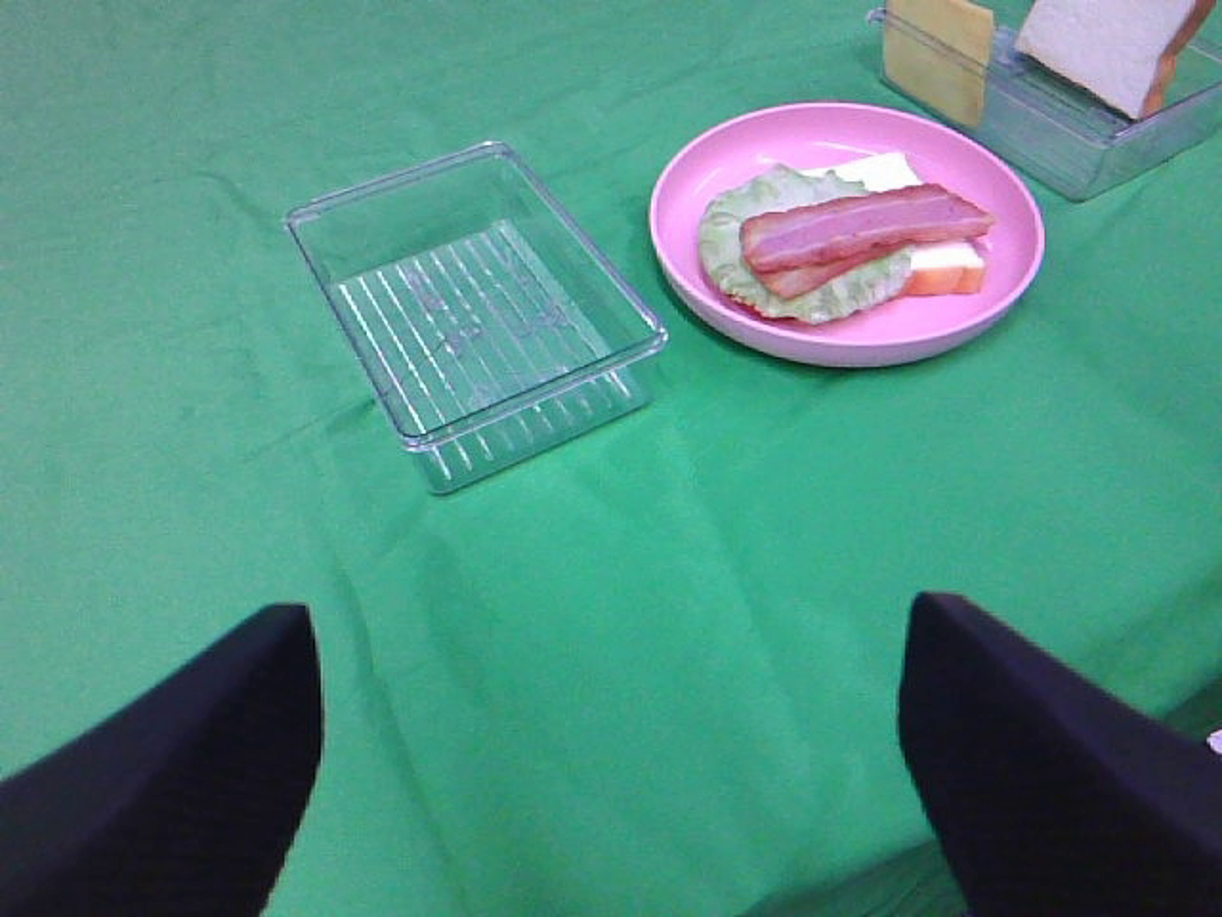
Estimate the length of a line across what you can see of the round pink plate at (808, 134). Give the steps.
Physical span ~ 20.7 cm
Edges: (652, 234), (1043, 234)
Span in the image = 1043 - 652 = 391 px
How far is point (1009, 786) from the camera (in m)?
0.094
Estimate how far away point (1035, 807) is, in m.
0.090
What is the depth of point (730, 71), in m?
0.677
